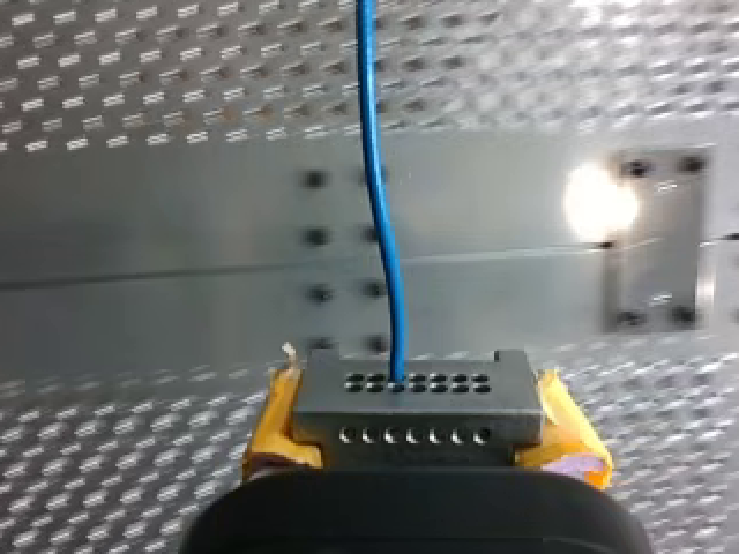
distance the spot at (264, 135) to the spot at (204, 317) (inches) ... 4.0
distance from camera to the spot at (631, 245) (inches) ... 14.8
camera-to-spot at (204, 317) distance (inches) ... 14.9
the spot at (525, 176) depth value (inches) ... 14.6
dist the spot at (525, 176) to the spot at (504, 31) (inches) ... 3.0
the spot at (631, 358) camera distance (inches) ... 15.2
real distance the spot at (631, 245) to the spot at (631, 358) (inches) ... 2.6
